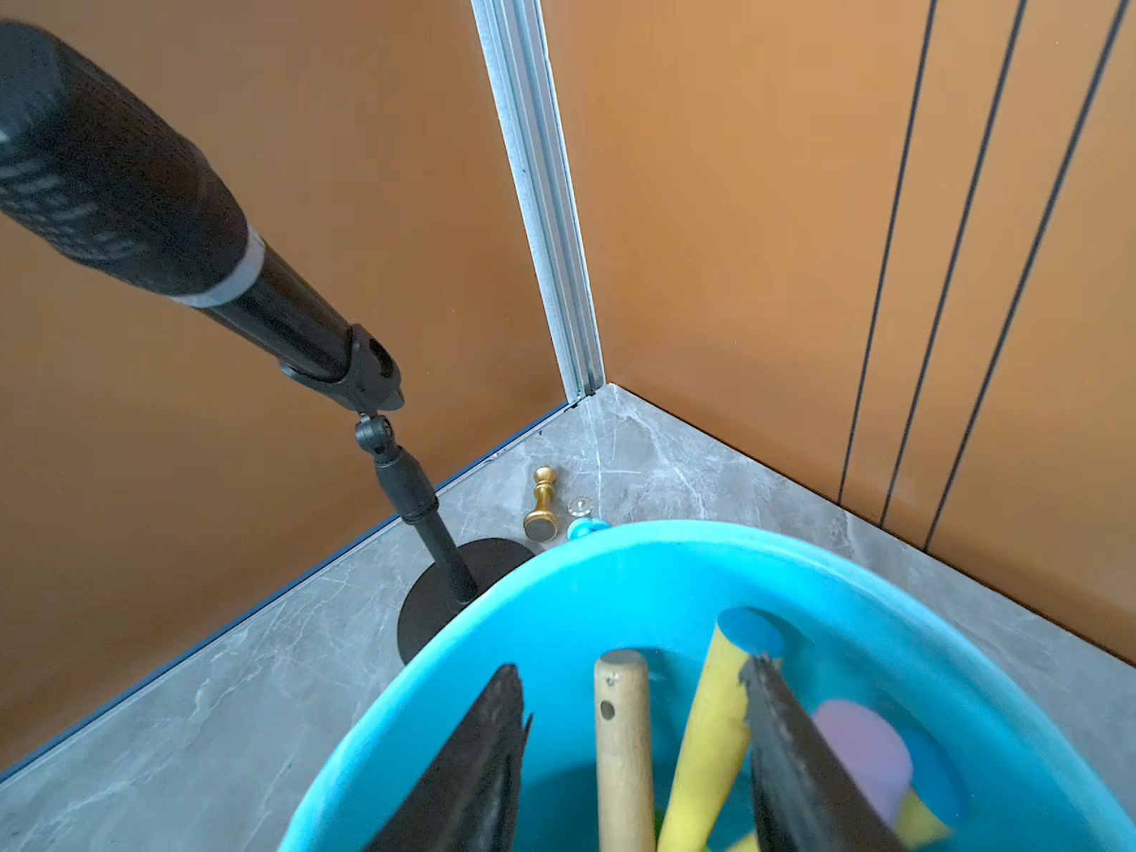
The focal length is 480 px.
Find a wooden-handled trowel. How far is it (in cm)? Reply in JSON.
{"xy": [623, 736], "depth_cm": 18.7}
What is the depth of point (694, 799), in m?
0.18
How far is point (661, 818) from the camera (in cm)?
19.6
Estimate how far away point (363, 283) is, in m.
0.42
